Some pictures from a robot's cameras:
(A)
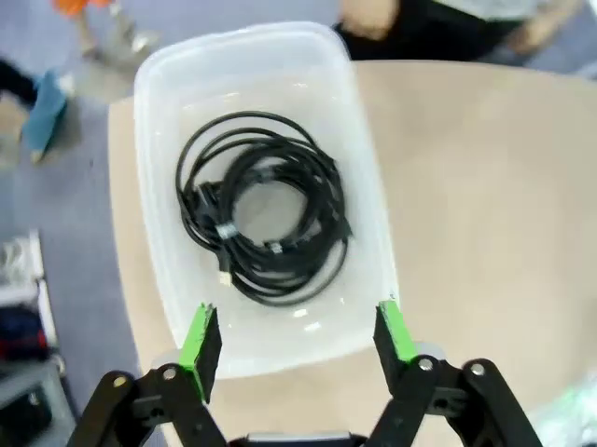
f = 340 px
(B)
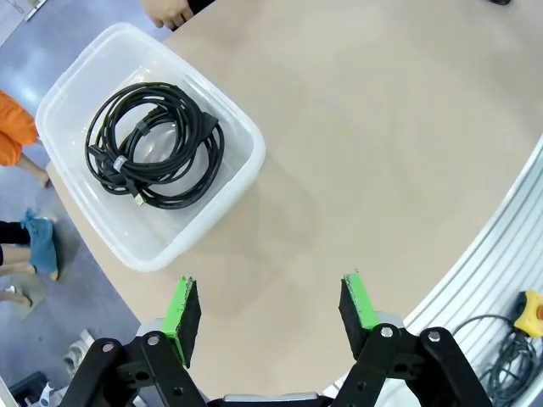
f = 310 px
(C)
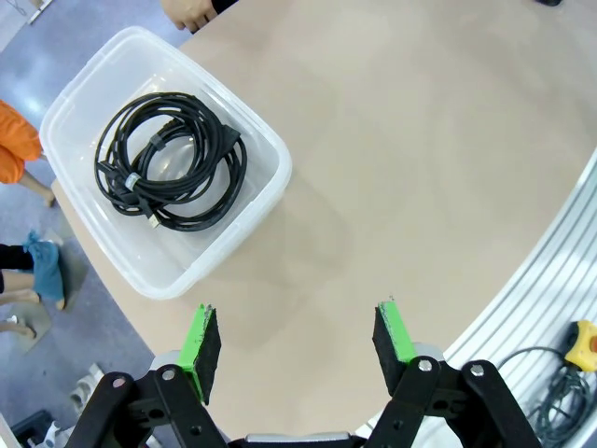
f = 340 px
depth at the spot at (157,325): 42.2 centimetres
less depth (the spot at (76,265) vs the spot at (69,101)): the spot at (69,101)
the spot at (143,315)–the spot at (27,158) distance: 133.0 centimetres
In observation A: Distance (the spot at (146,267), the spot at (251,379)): 19.4 centimetres
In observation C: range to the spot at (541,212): 38.5 centimetres
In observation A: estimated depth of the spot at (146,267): 39.2 centimetres
